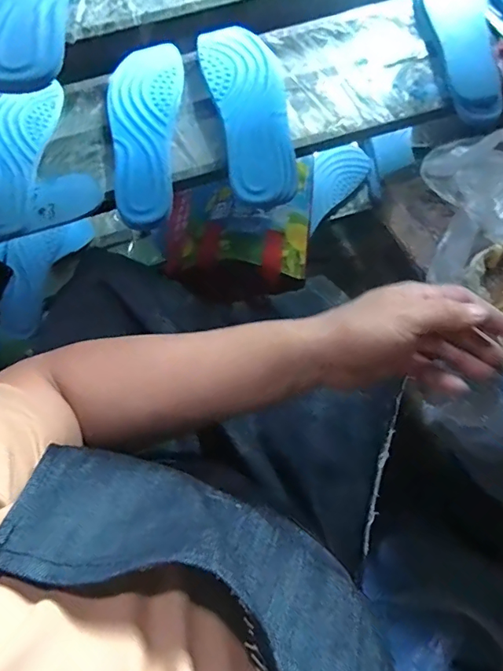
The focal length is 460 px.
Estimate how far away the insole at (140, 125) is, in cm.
56.8
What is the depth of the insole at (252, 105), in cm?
55.8
